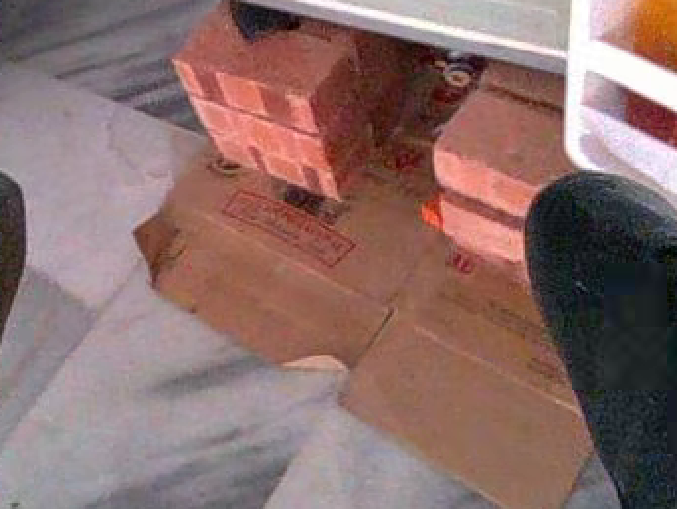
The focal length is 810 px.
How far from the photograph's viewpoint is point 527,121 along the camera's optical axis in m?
0.775

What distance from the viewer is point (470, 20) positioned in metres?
0.783

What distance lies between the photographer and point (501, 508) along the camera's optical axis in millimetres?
800

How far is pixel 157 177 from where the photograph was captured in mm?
1082

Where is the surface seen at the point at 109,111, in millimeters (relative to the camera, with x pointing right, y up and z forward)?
(-345, 213, 1169)

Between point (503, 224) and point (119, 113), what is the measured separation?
626mm

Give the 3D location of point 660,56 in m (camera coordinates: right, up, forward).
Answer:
(0.204, 0.127, 0.533)

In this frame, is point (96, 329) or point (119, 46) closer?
point (96, 329)

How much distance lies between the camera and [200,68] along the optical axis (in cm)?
90.8

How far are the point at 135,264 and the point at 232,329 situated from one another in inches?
6.83

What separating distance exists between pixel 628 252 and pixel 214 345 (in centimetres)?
87.7

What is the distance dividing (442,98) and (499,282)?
10.84 inches

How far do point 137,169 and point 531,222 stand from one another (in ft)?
3.429

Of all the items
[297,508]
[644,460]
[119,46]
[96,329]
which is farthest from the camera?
[119,46]

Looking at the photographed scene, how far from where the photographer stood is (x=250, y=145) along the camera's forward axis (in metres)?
0.988

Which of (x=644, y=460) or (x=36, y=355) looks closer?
(x=644, y=460)

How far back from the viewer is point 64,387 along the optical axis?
94.4cm

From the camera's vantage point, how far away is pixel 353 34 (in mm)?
874

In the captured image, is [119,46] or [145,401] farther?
[119,46]

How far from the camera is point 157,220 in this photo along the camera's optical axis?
1.024 meters

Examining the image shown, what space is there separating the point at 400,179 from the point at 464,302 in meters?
0.179

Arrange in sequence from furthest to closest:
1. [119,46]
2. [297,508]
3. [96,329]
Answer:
[119,46] > [96,329] > [297,508]

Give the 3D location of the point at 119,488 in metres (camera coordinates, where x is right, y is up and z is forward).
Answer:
(-0.238, -0.253, 0.873)
